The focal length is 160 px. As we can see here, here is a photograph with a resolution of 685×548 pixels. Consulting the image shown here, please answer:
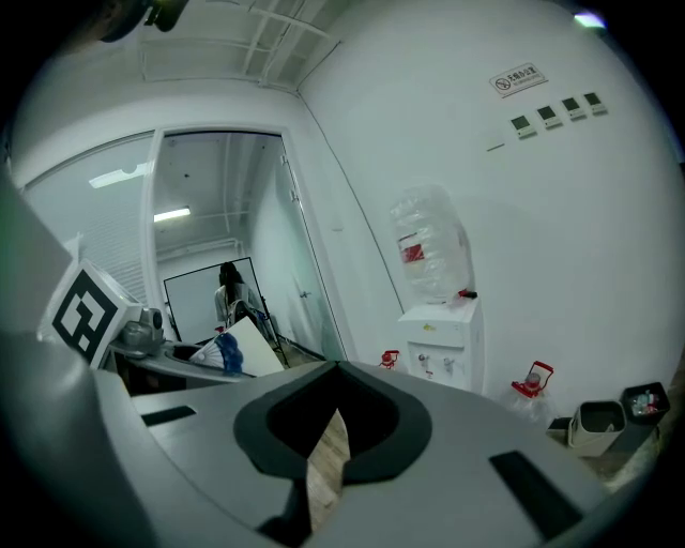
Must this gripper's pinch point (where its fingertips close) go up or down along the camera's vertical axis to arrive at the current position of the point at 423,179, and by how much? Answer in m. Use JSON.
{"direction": "up", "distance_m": 0.532}

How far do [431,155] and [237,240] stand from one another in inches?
178.23

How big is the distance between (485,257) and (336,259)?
2.767ft

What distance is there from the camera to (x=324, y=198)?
1.101 metres

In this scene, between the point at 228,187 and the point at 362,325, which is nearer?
the point at 362,325

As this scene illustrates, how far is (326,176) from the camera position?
1131 mm

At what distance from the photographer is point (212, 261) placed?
3.418 meters

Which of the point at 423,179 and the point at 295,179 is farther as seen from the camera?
the point at 295,179

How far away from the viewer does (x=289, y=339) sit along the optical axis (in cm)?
290.9

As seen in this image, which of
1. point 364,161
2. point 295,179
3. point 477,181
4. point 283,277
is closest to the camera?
point 477,181

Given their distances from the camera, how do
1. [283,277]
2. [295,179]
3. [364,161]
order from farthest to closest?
[283,277] > [295,179] > [364,161]

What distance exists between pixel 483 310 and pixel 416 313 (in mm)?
344

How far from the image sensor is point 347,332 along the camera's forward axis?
1060 mm

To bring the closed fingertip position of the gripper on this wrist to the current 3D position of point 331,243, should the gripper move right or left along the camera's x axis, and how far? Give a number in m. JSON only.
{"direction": "left", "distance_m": 0.071}

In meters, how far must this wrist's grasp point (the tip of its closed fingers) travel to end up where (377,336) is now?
1.150

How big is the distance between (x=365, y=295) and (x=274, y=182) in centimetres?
201.0

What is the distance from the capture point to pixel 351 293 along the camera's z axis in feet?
3.633

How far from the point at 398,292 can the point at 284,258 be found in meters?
1.710

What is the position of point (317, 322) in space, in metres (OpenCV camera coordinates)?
(-0.294, 0.544, 1.827)

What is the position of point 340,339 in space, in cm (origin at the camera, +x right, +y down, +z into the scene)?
(-1.2, 43.3, 105.2)

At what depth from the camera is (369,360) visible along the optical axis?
1.110 meters

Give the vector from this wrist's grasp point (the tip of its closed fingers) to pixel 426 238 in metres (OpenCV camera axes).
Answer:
(0.310, -0.190, 0.432)

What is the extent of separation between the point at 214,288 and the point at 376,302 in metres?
2.087

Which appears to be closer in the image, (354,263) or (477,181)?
(477,181)

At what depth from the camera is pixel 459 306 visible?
1.789ft

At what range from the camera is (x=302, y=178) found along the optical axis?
3.411ft

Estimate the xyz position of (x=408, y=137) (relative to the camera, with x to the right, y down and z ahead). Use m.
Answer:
(0.342, -0.722, 0.656)
